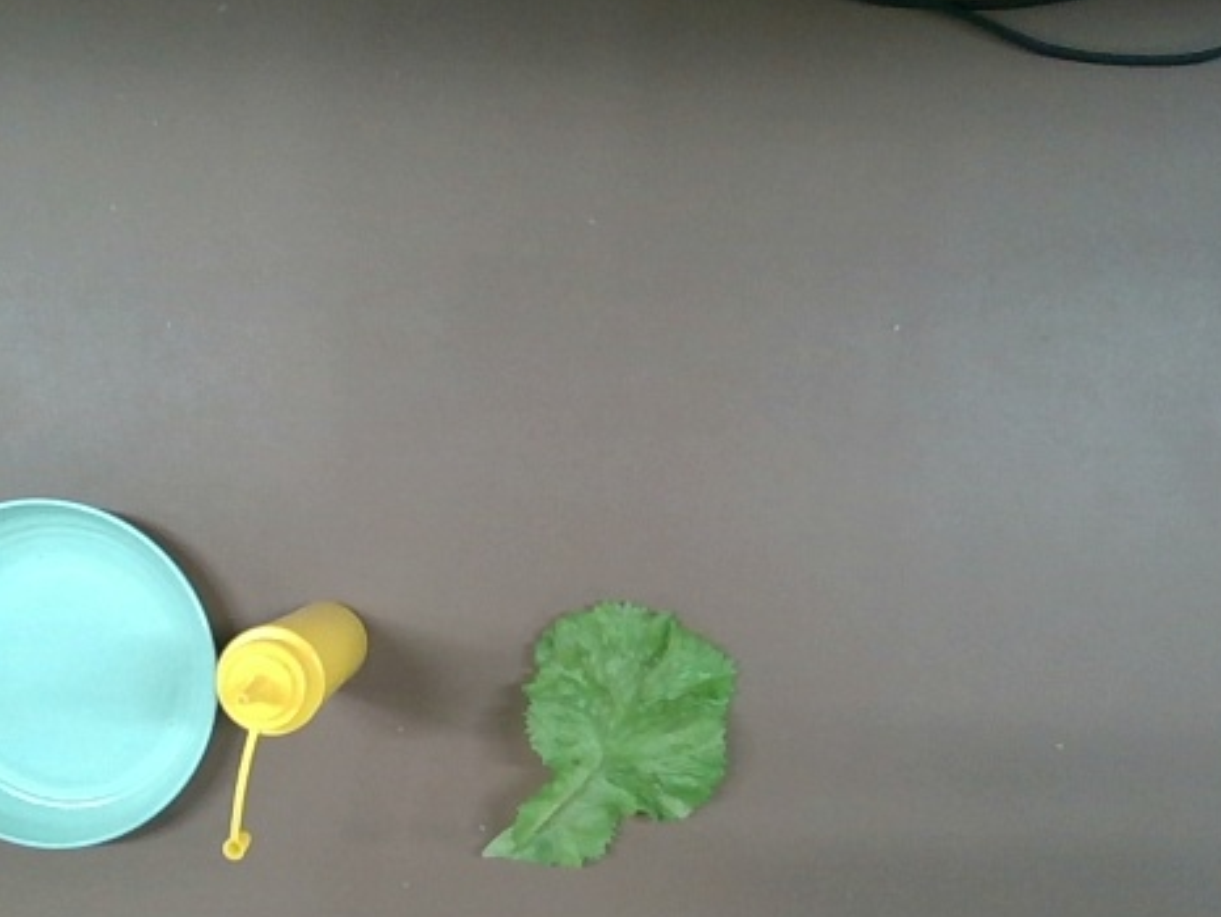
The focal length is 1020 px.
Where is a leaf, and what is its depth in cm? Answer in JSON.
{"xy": [630, 692], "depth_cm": 55.5}
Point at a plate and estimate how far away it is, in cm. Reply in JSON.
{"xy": [48, 640], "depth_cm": 58.2}
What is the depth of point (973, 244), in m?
0.530
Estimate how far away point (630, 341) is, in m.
0.549
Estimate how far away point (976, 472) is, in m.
0.541
